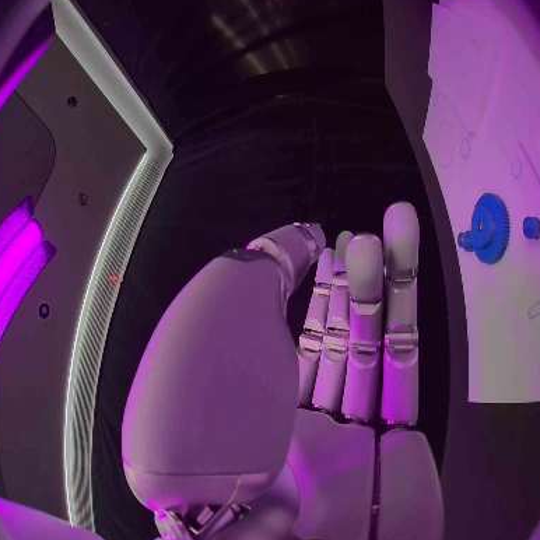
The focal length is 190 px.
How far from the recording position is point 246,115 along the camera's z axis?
135.0 centimetres

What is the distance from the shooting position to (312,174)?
0.892m

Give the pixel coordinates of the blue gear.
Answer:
[487, 228]

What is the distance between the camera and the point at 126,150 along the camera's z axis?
58.02 inches

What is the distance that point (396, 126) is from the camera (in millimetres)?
805

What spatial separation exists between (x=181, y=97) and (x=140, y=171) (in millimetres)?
683

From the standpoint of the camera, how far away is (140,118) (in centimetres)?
157.4

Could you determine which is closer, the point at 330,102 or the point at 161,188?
the point at 330,102

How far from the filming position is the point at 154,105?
1552mm

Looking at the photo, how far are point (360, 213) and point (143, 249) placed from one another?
1.468 metres

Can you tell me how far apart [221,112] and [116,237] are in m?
1.235

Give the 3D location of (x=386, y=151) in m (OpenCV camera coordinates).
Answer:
(0.562, -0.480, 0.777)

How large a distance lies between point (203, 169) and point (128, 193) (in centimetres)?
80.9

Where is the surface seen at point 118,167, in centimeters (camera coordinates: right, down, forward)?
(-142.7, -82.2, 140.3)

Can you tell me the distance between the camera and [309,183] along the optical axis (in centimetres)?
87.5

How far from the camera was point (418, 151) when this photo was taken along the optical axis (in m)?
0.349

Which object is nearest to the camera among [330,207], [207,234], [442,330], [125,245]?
[442,330]

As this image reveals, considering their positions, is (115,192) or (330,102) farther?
(115,192)
